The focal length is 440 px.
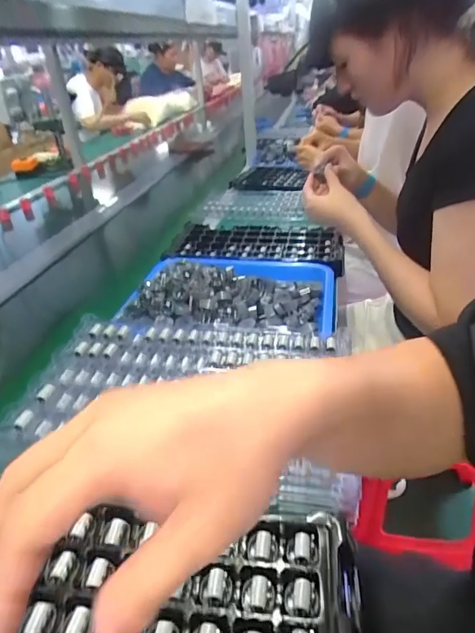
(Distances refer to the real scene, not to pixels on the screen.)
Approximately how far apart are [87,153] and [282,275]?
2.044 m

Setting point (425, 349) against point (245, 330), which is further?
point (245, 330)

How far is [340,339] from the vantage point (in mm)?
560

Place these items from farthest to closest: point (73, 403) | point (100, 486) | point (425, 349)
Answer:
point (73, 403)
point (425, 349)
point (100, 486)

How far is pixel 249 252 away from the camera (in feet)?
2.940

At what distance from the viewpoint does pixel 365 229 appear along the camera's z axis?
2.292 feet

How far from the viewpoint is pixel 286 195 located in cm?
124.7

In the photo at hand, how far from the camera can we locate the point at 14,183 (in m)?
1.650

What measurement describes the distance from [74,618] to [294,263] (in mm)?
651

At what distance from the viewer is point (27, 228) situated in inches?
58.16

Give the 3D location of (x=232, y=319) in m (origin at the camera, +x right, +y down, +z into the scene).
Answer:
(-0.007, 0.004, 0.637)

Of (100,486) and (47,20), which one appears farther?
(47,20)

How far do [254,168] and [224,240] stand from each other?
637 millimetres

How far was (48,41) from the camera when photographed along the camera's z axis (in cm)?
156.4

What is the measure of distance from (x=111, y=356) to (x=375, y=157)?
2.709 ft

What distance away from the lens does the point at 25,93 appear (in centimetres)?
163.5

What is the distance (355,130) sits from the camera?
1750 millimetres

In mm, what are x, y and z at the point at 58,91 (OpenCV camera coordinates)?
(-706, -888, 1731)

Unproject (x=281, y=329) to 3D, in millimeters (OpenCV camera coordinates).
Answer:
(58, 17, 582)

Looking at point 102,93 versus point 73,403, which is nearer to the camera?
point 73,403

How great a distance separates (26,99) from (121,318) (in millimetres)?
1424

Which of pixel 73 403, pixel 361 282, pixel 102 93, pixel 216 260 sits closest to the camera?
pixel 73 403

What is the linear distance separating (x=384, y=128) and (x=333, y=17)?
1.363 ft
